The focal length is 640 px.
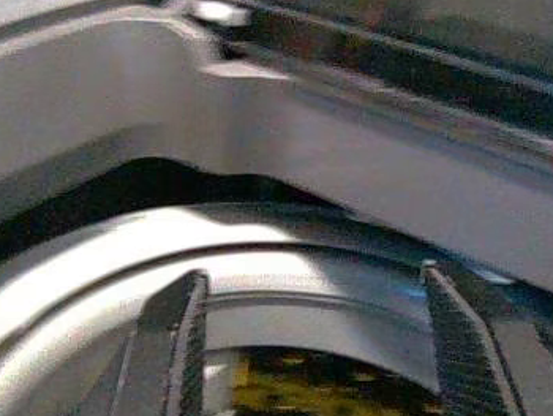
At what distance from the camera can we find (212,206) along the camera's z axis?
1.398 ft

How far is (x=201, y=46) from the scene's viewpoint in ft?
1.247

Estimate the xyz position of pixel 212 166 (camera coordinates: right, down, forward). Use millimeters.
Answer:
(-42, -27, 413)

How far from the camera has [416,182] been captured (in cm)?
36.3

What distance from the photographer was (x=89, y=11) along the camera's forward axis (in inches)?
14.25

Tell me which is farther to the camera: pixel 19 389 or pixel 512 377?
pixel 19 389

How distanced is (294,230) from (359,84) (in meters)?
0.112

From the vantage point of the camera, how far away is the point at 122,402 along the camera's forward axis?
0.077 m

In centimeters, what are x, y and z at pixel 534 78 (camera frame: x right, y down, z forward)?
(13.3, -6.7, 32.9)

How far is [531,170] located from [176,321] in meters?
0.275

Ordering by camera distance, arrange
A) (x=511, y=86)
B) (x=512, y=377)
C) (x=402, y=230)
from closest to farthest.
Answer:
1. (x=512, y=377)
2. (x=511, y=86)
3. (x=402, y=230)

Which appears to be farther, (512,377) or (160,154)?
(160,154)

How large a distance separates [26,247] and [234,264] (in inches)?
5.26

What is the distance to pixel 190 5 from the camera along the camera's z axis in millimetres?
398

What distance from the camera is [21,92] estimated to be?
0.318 meters

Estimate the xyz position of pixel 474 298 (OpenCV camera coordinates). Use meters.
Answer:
(0.029, 0.013, 0.093)

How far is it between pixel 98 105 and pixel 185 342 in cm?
29.0

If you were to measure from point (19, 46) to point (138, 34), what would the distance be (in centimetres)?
6.8

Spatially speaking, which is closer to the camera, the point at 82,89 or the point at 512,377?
the point at 512,377

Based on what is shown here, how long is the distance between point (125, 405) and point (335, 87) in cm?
31.4

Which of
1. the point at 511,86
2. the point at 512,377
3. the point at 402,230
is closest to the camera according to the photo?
the point at 512,377

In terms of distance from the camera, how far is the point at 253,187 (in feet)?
1.440

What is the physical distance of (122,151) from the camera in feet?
1.224
